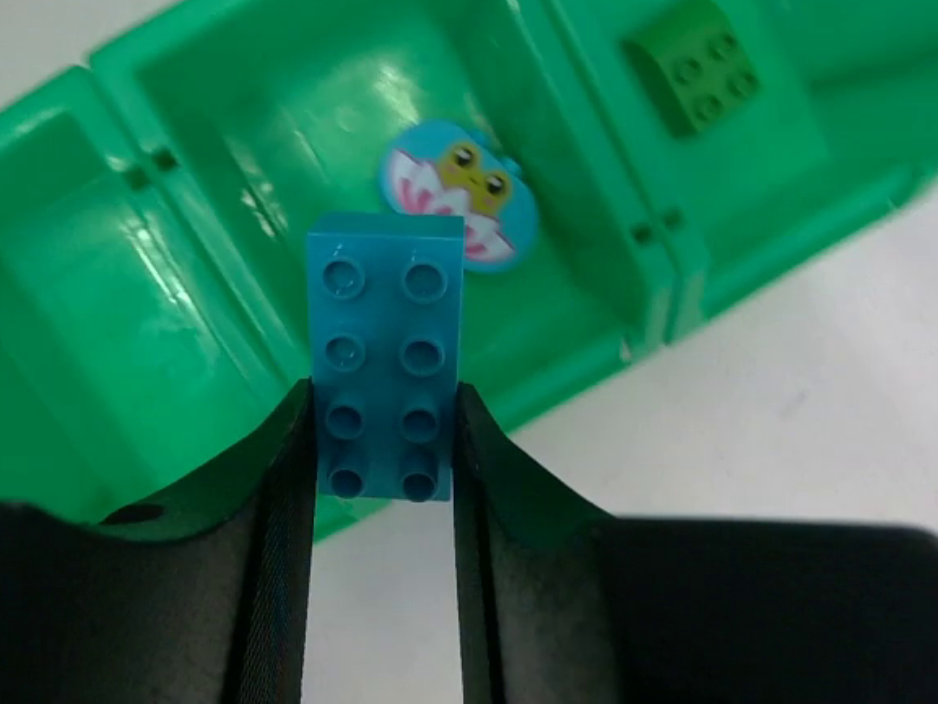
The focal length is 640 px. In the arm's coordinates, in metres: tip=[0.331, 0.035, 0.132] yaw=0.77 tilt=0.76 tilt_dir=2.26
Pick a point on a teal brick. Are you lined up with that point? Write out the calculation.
Teal brick: pixel (382, 356)
Spot straight below the gripper: (390, 393)
Gap right in the image ≈ -0.002 m
Gap up in the image ≈ 0.013 m
Image right, in the arm's axes = (cos(yaw), sin(yaw)) = (cos(0.77), sin(0.77)) = (0.718, 0.696)
Image up, in the arm's axes = (-sin(yaw), cos(yaw)) = (-0.696, 0.718)
Move = gap right × image right + gap up × image up = -0.002 × (0.718, 0.696) + 0.013 × (-0.696, 0.718) = (-0.010, 0.008) m
Target = tip + move = (0.331, 0.035) + (-0.010, 0.008) = (0.321, 0.043) m
Length of the move = √((-0.010)² + 0.008²) = 0.013 m
Lined up (within 0.02 m)? 0.013 < 0.02, so yes
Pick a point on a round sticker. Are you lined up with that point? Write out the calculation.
Round sticker: pixel (454, 192)
Spot straight below the gripper: (390, 393)
Gap right in the image ≈ 0.026 m
Gap up in the image ≈ 0.053 m
Image right, in the arm's axes = (cos(yaw), sin(yaw)) = (cos(0.77), sin(0.77)) = (0.718, 0.696)
Image up, in the arm's axes = (-sin(yaw), cos(yaw)) = (-0.696, 0.718)
Move = gap right × image right + gap up × image up = 0.026 × (0.718, 0.696) + 0.053 × (-0.696, 0.718) = (-0.018, 0.056) m
Target = tip + move = (0.331, 0.035) + (-0.018, 0.056) = (0.313, 0.091) m
Length of the move = √((-0.018)² + 0.056²) = 0.059 m
Lined up (within 0.02 m)? 0.059 ≥ 0.02, so no
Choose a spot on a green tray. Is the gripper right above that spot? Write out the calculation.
Green tray: pixel (77, 298)
Spot straight below the gripper: (390, 393)
Gap right in the image ≈ -0.124 m
Gap up in the image ≈ 0.010 m
Image right, in the arm's axes = (cos(yaw), sin(yaw)) = (cos(0.77), sin(0.77)) = (0.718, 0.696)
Image up, in the arm's axes = (-sin(yaw), cos(yaw)) = (-0.696, 0.718)
Move = gap right × image right + gap up × image up = -0.124 × (0.718, 0.696) + 0.010 × (-0.696, 0.718) = (-0.096, -0.079) m
Target = tip + move = (0.331, 0.035) + (-0.096, -0.079) = (0.235, -0.044) m
Length of the move = √((-0.096)² + (-0.079)²) = 0.124 m
Lined up (within 0.02 m)? 0.124 ≥ 0.02, so no
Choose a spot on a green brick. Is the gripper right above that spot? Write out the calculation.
Green brick: pixel (693, 67)
Spot straight below the gripper: (390, 393)
Gap right in the image ≈ 0.118 m
Gap up in the image ≈ 0.102 m
Image right, in the arm's axes = (cos(yaw), sin(yaw)) = (cos(0.77), sin(0.77)) = (0.718, 0.696)
Image up, in the arm's axes = (-sin(yaw), cos(yaw)) = (-0.696, 0.718)
Move = gap right × image right + gap up × image up = 0.118 × (0.718, 0.696) + 0.102 × (-0.696, 0.718) = (0.014, 0.155) m
Target = tip + move = (0.331, 0.035) + (0.014, 0.155) = (0.345, 0.190) m
Length of the move = √(0.014² + 0.155²) = 0.156 m
Lined up (within 0.02 m)? 0.156 ≥ 0.02, so no
